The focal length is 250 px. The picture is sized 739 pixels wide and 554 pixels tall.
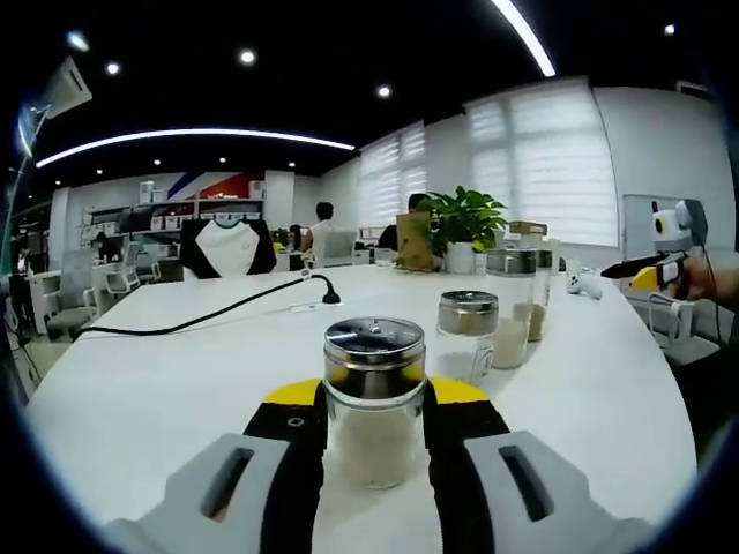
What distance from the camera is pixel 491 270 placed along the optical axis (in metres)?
0.217

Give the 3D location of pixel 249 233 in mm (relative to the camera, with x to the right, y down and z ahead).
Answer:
(-599, -187, 1017)

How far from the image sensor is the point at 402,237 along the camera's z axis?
1058mm

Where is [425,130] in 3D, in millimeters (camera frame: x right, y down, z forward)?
(661, -1978, 2910)

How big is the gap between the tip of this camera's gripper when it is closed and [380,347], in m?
0.042

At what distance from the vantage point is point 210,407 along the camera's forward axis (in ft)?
0.453

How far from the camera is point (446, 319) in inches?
6.15

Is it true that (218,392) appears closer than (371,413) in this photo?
No

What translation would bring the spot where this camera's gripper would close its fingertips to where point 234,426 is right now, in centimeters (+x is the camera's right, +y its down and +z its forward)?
(-10.0, 5.9, 0.2)

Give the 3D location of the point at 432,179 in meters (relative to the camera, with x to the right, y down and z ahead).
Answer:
(0.713, -1.229, 2.952)

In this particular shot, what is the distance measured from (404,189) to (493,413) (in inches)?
141.10

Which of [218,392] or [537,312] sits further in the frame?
[537,312]

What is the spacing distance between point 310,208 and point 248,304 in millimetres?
5243

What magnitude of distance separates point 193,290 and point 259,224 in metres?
0.571

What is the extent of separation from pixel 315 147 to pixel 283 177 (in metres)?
0.992

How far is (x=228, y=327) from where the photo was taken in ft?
1.042

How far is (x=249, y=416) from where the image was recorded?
141 mm

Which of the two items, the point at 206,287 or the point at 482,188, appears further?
the point at 482,188

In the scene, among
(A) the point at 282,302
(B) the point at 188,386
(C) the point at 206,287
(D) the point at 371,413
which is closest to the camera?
(D) the point at 371,413

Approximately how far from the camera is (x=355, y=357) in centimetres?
8.6

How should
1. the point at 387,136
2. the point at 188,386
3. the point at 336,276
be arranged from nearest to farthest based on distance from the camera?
the point at 188,386 → the point at 336,276 → the point at 387,136

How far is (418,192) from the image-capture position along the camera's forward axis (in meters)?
3.196

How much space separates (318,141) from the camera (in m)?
3.362

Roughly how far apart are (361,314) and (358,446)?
327mm

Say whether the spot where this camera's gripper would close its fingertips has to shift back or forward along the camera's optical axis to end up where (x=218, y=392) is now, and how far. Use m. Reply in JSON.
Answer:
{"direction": "forward", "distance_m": 0.036}

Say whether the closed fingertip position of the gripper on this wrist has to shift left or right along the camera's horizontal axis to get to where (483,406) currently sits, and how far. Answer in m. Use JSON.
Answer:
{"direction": "right", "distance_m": 0.043}

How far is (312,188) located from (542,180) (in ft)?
15.797
